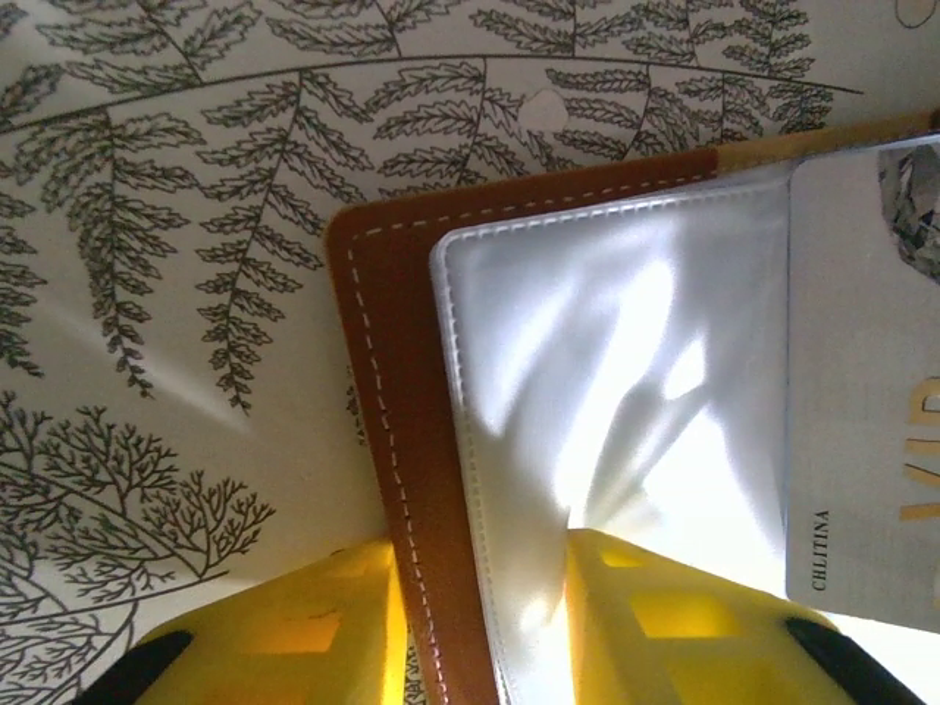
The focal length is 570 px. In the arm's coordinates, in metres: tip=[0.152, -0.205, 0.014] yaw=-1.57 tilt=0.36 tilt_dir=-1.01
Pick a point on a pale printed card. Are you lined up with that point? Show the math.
Pale printed card: pixel (867, 382)
Where the gripper would land: (485, 562)
Error right in the image ≈ 0.065 m
Error up in the image ≈ 0.026 m
Image right, in the arm's axes = (cos(yaw), sin(yaw)) = (cos(-1.57), sin(-1.57)) = (0.001, -1.000)
Image up, in the arm's axes = (-sin(yaw), cos(yaw)) = (1.000, 0.001)
Move = error right × image right + error up × image up = 0.065 × (0.001, -1.000) + 0.026 × (1.000, 0.001) = (0.026, -0.065) m
Goal = tip + move = (0.152, -0.205) + (0.026, -0.065) = (0.178, -0.270) m
Distance to move = √(0.026² + (-0.065)²) = 0.070 m
Lined up (within 0.02 m)? 0.070 ≥ 0.02, so no
